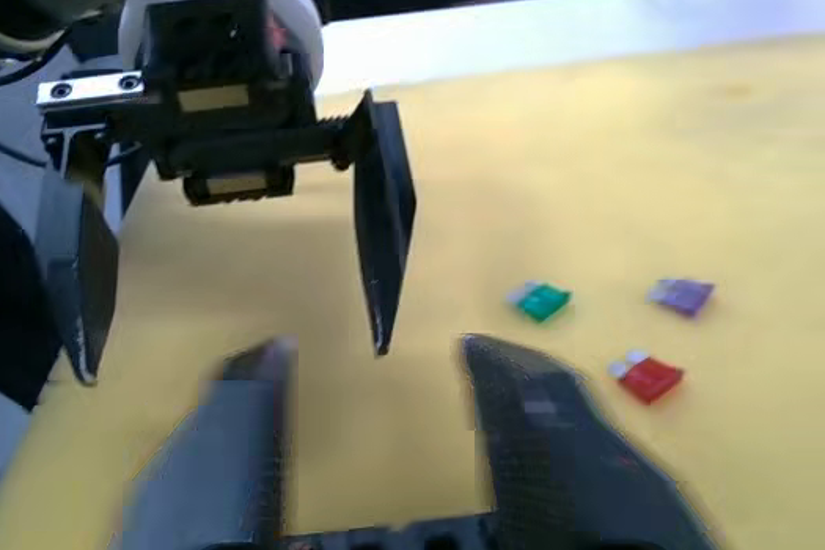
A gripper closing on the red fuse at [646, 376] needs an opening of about 0.7 inches.
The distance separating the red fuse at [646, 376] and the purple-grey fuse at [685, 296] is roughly 1.9 inches.
